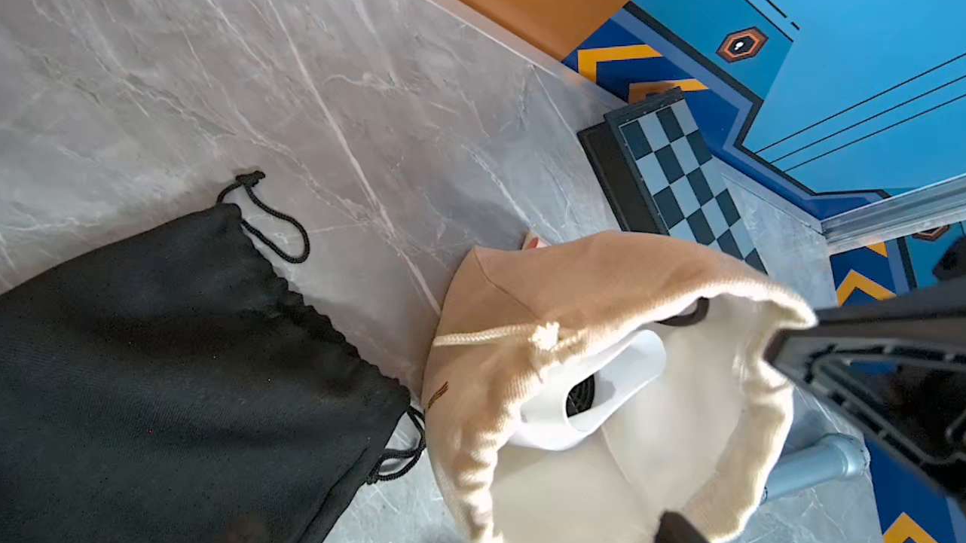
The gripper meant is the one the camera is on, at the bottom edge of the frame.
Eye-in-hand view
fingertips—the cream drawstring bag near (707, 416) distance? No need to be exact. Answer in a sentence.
The distance separating the cream drawstring bag from the fingertips is 18 cm.
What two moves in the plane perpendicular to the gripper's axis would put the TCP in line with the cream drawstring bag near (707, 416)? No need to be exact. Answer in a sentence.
In the tool frame, pointing the fingers straight at the cream drawstring bag near (707, 416) calls for a shift of 11 cm right and 8 cm down.
